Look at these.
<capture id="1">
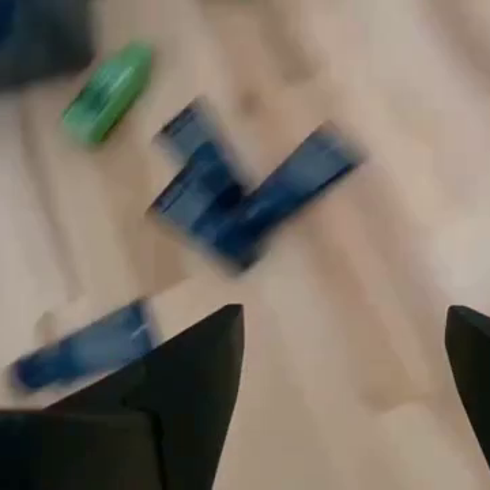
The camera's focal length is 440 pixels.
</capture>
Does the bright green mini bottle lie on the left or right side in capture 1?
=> left
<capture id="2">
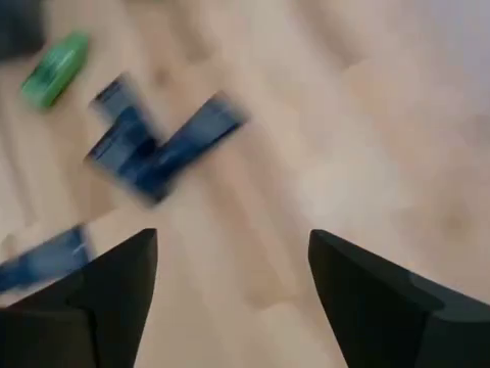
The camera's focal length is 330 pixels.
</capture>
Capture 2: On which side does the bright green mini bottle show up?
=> left
